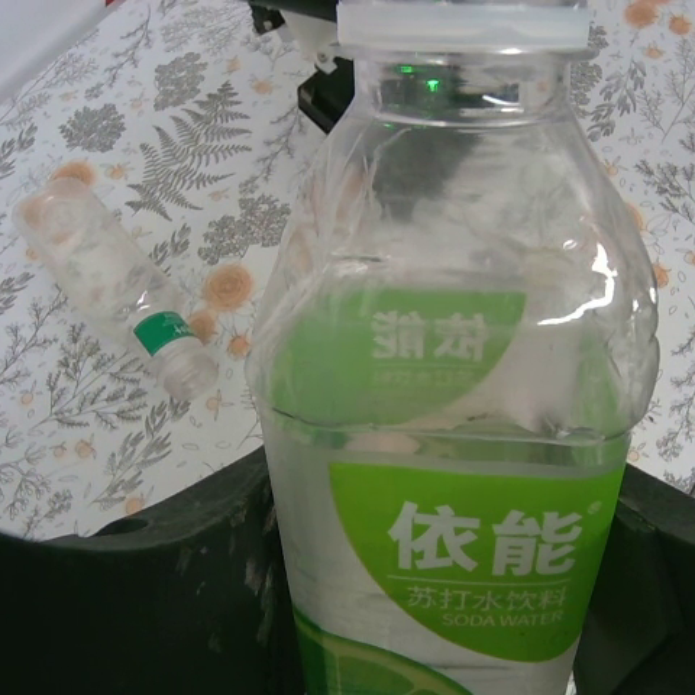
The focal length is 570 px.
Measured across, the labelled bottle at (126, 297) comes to 6.1 centimetres.
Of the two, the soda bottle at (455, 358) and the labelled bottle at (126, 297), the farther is the labelled bottle.
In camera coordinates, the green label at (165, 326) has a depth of 40.0 centimetres.
